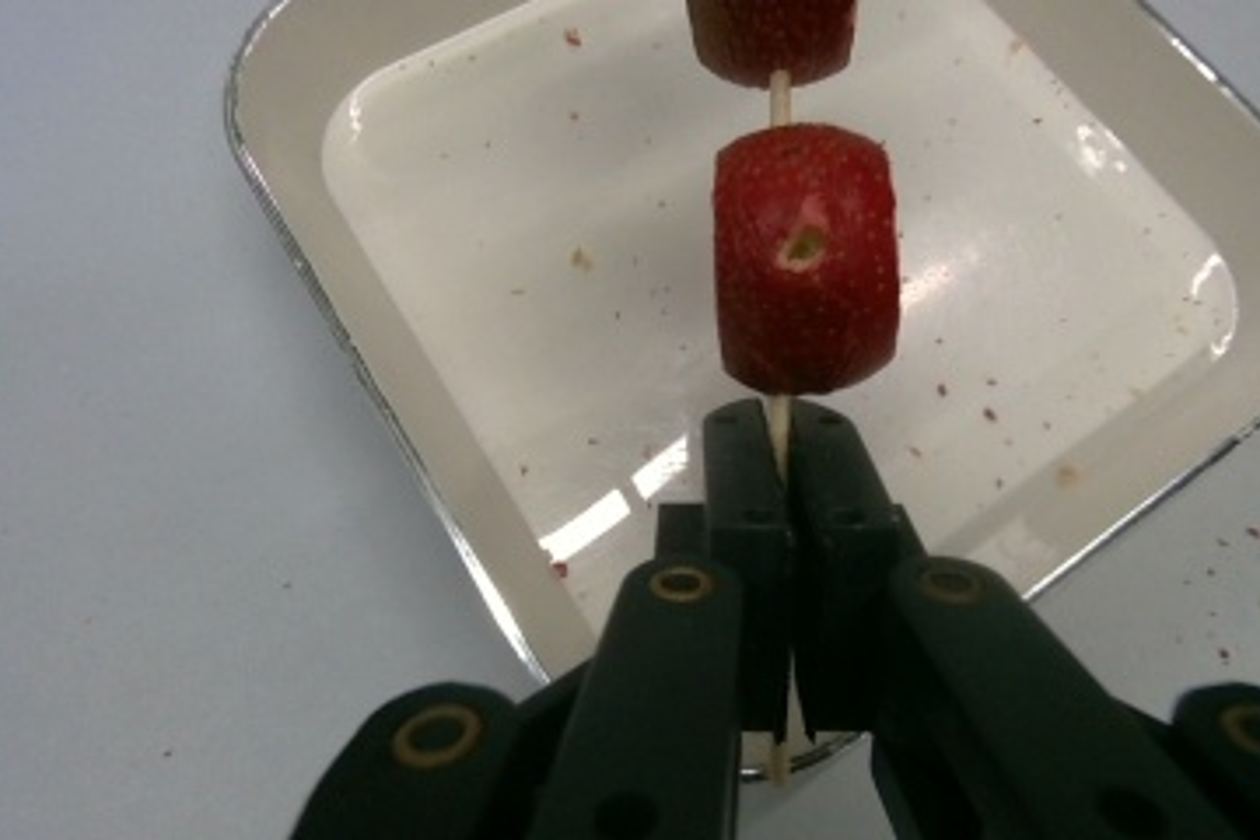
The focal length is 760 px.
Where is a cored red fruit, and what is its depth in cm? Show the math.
Pixel: (803, 190)
Edges: (806, 127), (806, 390)
Span in the image = 390 − 127 = 263 px
Real span ≈ 2.7 cm
Distance from the camera = focal length × real span / span in the image = 760 × 2.7 / 263 = 7.8 cm
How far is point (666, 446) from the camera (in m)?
0.124
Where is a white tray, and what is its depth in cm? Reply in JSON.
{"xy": [477, 138], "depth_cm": 14.1}
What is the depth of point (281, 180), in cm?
12.4
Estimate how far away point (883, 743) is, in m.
0.073
